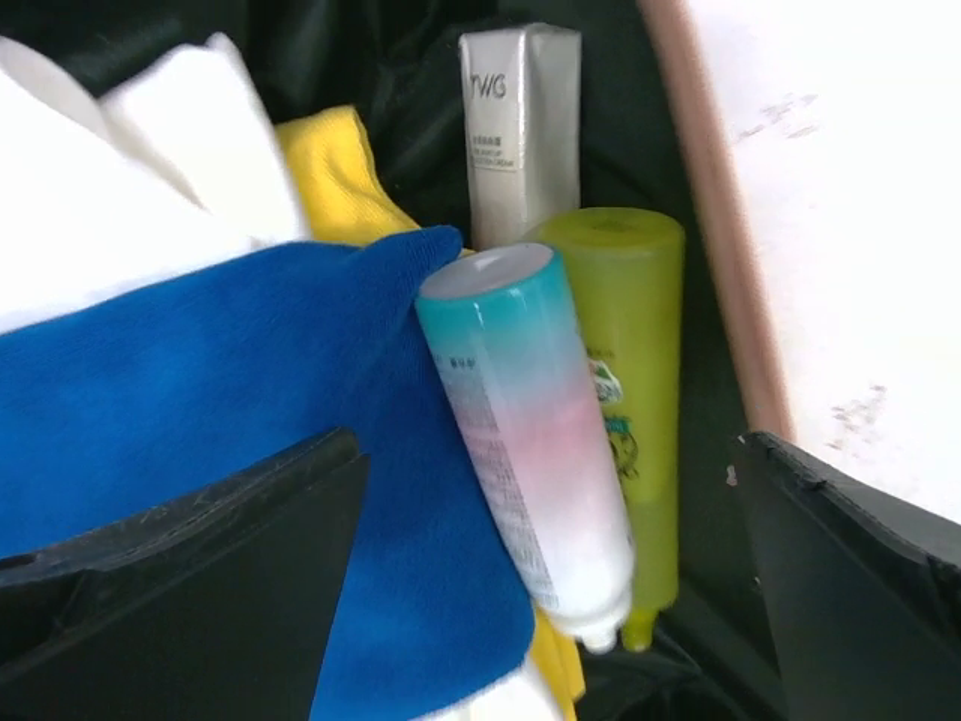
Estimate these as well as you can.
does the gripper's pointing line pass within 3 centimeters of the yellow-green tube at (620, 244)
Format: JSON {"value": true}
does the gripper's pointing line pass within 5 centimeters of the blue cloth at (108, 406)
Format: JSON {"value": false}
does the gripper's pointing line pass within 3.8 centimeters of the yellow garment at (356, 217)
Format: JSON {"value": false}
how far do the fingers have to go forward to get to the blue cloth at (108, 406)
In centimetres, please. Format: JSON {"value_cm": 1.4}
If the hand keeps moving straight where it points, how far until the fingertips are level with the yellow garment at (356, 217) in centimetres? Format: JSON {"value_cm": 7.3}
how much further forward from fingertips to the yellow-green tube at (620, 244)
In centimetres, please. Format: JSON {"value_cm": 6.7}
